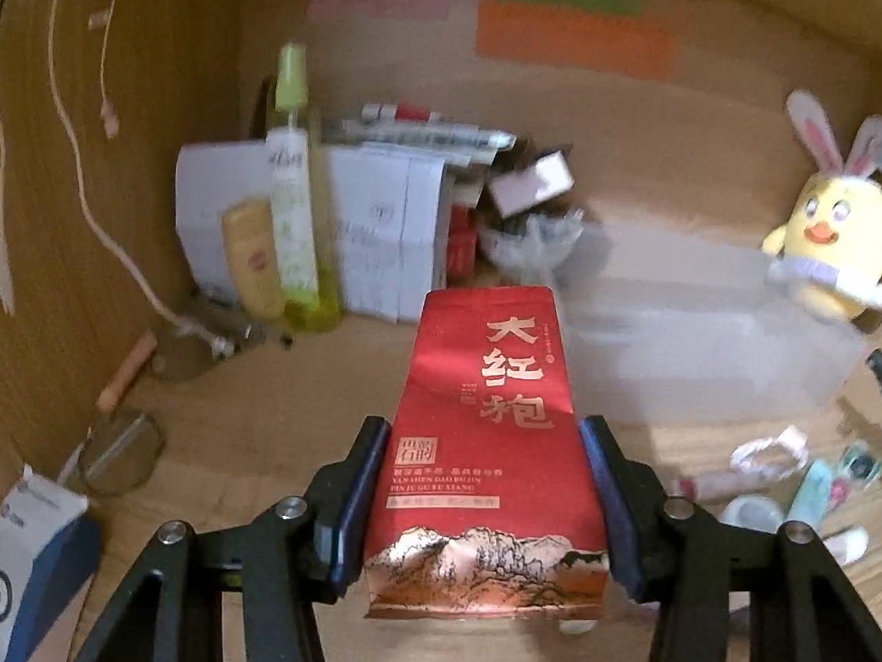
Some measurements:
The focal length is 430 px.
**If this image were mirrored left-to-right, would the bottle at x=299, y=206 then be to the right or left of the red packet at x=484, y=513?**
Right.

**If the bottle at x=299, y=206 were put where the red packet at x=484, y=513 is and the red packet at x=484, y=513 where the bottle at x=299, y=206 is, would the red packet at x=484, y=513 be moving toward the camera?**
No.

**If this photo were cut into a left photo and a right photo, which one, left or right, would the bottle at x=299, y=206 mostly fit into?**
Left.

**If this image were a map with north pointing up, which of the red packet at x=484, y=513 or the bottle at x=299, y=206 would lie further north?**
The bottle.

